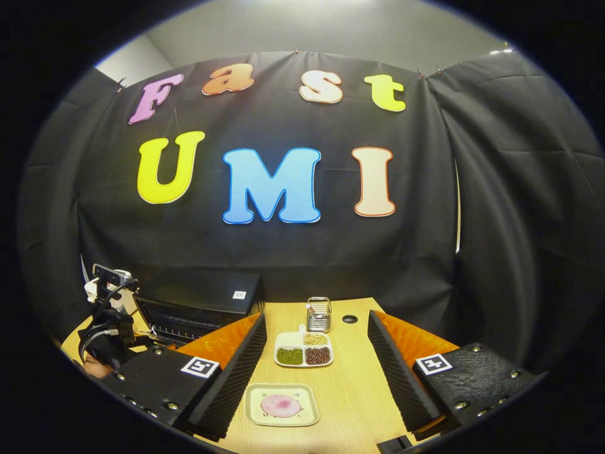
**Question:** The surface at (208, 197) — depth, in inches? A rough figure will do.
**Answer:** 26 in

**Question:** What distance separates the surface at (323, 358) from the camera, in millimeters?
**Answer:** 413 mm

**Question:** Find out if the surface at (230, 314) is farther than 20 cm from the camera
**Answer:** yes

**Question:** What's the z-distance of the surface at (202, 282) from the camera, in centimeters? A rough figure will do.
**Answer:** 51 cm

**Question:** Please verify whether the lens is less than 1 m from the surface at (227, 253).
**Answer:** yes

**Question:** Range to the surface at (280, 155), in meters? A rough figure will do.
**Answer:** 0.66 m

